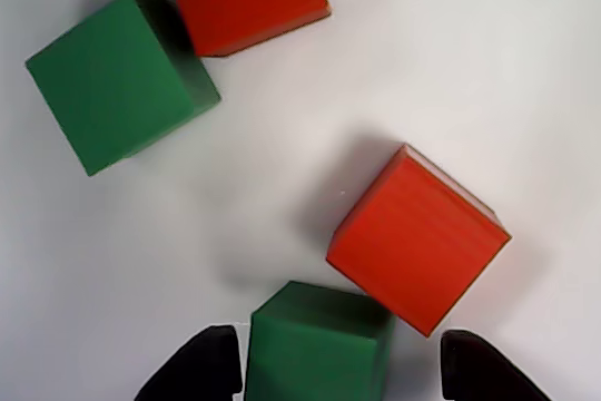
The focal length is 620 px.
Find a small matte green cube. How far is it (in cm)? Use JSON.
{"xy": [121, 79], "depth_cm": 8.8}
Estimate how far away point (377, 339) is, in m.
0.103
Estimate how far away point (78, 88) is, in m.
0.088
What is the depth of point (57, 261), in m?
0.116
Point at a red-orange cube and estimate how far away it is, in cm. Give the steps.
Location: (419, 237)
Endpoints: (373, 296), (460, 186)
Span in pixels = √((460 - 373)² + (296 - 186)²) = 140 px
Actual span ≈ 2.3 cm
Depth = focal length × actual span / span in pixels = 620 × 2.3 / 140 = 10.2 cm
